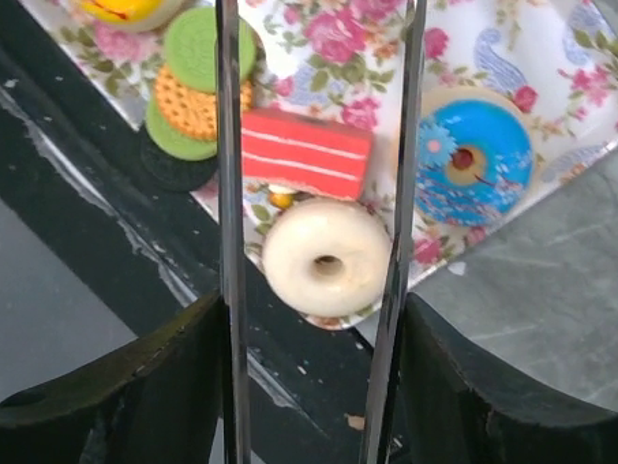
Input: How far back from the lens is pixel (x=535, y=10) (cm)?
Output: 25.2 centimetres.
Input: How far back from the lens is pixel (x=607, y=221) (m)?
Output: 0.281 metres.
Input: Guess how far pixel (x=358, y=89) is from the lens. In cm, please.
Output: 27.9 centimetres.
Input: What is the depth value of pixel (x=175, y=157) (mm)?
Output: 285 millimetres.
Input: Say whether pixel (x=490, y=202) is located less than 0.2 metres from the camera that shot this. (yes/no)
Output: No.
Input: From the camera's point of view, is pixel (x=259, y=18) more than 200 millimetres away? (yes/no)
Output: Yes.
